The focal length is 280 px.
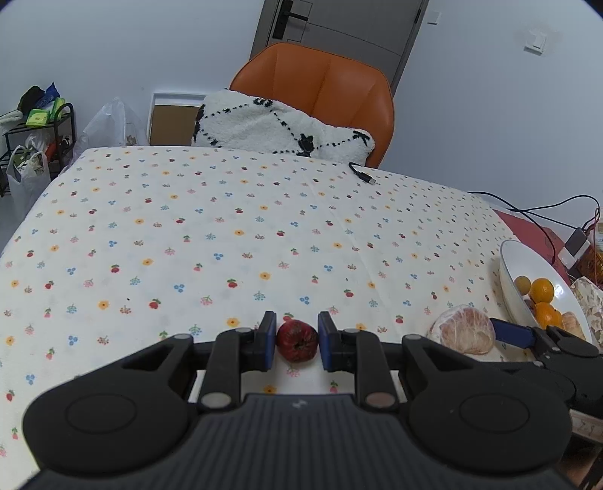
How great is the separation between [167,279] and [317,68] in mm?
791

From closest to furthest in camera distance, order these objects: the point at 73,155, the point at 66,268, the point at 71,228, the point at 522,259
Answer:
the point at 66,268 < the point at 71,228 < the point at 522,259 < the point at 73,155

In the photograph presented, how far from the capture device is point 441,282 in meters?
0.258

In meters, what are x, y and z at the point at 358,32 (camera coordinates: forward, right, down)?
(1.186, 0.336, -1.221)

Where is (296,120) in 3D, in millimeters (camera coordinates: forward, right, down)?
(677, -6, -343)

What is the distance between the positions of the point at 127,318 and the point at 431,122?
4.944 feet

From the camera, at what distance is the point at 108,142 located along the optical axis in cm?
105.2

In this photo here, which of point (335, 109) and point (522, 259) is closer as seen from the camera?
point (522, 259)

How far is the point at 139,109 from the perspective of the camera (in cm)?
122.0

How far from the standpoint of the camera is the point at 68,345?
121 mm

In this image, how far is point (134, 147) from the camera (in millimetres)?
303

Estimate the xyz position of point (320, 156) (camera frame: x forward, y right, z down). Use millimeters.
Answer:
(693, 57, -245)

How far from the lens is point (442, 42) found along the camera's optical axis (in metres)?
1.034

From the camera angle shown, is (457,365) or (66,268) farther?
(66,268)

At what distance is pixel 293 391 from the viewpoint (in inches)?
5.85

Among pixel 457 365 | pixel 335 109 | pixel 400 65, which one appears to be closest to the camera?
pixel 457 365

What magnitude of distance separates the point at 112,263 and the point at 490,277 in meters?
0.401

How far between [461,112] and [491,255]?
1063 mm

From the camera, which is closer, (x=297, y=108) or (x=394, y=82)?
(x=297, y=108)

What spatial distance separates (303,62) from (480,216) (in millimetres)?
650

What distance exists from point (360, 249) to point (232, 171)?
17.0 cm

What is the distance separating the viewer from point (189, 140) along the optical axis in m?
1.336

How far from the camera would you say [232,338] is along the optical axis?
0.319 feet
